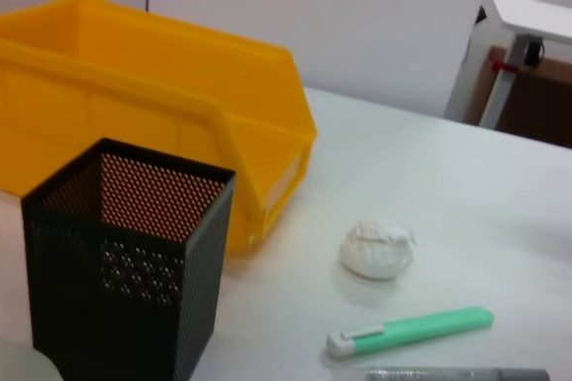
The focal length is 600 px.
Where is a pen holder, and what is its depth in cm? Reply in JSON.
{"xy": [127, 285], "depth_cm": 25.5}
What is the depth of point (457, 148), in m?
0.647
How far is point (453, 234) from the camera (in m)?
0.490
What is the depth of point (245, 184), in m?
0.354
